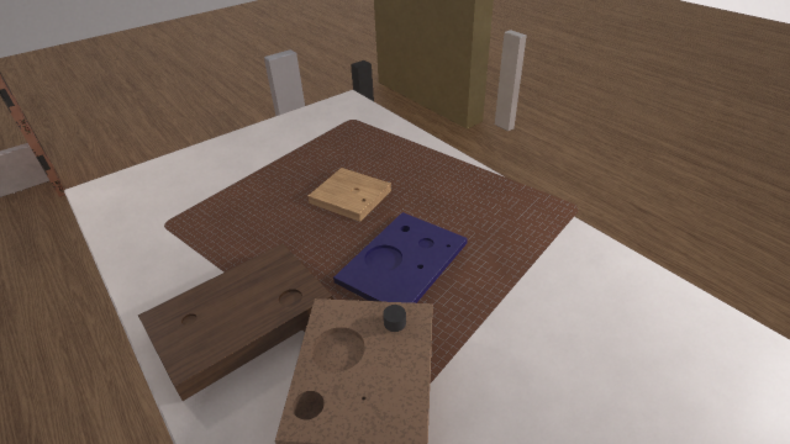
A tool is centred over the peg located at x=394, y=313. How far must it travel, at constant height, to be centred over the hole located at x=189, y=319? 235 mm
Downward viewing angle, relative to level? 40°
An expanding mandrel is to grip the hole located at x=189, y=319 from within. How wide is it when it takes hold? 17 mm
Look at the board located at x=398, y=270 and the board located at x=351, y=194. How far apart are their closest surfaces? 47 mm
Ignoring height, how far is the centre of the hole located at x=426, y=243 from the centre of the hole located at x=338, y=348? 217 mm
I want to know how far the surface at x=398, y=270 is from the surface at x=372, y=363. 166 mm
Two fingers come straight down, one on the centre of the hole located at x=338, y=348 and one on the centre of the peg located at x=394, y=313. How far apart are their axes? 65 mm
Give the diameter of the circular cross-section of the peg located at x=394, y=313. 24 mm
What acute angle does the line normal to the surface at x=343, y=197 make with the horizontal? 90°
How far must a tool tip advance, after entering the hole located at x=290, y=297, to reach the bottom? 4 mm
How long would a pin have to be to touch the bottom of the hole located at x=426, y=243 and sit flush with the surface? 4 mm
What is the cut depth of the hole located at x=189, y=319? 3 mm
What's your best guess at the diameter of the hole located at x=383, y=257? 50 mm
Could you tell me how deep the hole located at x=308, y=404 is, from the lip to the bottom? 20 mm
